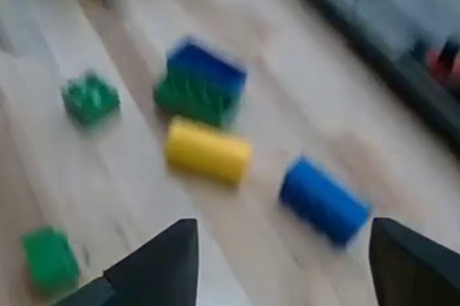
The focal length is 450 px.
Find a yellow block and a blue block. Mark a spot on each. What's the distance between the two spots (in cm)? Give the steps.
Yellow block: pixel (205, 150), depth ≈ 32.9 cm
Blue block: pixel (322, 200), depth ≈ 31.1 cm
Offset across the image ≈ 8.9 cm
Depth offset = 32.9 − 31.1 = 1.8 cm
Straight-line distance = √(offset across the image² + depth offset²) = √(8.9² + 1.8²) = 9.1 cm
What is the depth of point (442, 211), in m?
0.36
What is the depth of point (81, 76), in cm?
38.6
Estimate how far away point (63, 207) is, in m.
0.31
